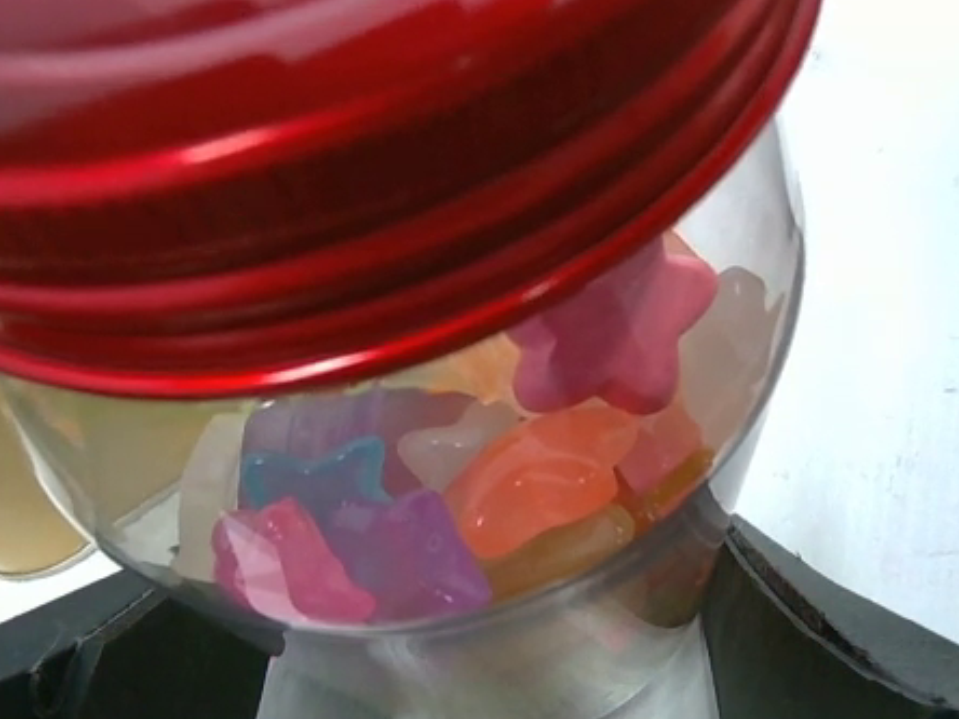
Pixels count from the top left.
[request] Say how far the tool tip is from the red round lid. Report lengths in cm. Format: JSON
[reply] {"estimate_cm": 11.3}
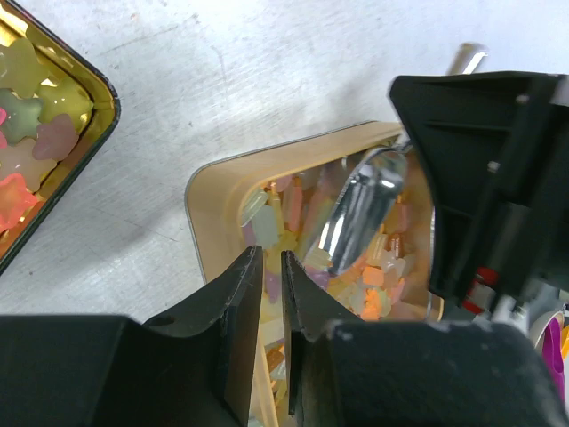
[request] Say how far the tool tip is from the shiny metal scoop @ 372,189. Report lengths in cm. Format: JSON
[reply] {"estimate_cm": 9.0}
